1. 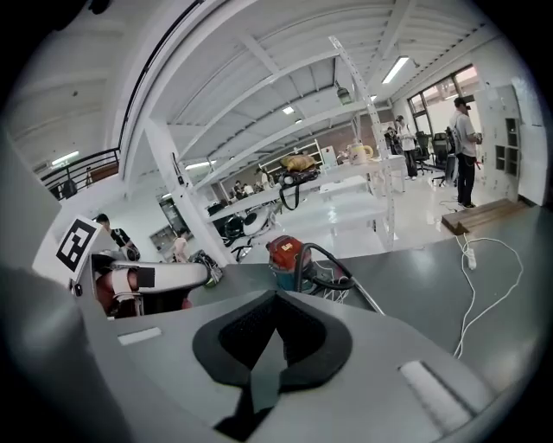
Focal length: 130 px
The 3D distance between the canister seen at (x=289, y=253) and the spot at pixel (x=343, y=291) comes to 0.48 meters.
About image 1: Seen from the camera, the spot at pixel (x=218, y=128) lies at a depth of 1.08 meters.
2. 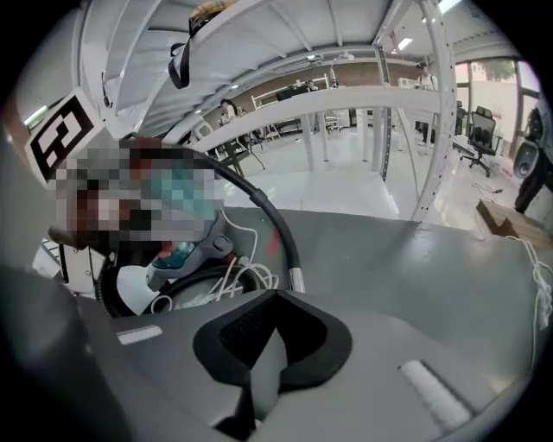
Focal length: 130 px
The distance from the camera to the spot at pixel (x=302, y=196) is 0.74 meters.
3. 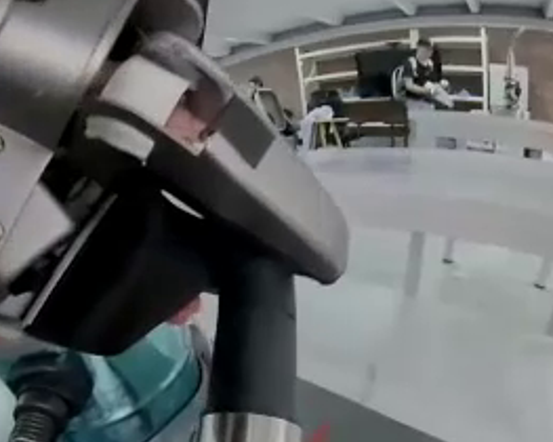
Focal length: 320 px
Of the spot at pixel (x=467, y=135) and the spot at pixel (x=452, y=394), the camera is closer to the spot at pixel (x=452, y=394).
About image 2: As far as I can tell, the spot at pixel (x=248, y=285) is 0.23 meters from the camera.
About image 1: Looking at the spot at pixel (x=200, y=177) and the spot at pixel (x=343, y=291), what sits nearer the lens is the spot at pixel (x=343, y=291).
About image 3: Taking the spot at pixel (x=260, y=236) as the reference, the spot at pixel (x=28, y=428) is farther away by 0.06 meters.
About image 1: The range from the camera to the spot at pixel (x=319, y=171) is 1.00 meters.
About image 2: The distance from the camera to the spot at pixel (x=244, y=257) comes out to 0.36 meters.
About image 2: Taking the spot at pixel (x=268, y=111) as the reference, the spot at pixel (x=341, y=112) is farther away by 2.94 meters.
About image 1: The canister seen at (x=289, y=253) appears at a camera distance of 0.81 meters.
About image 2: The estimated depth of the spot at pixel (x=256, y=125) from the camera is 0.35 meters.
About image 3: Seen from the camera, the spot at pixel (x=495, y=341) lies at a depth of 0.79 meters.
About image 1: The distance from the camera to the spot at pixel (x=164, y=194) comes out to 3.89 meters.
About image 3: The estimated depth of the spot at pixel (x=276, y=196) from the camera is 0.13 meters.
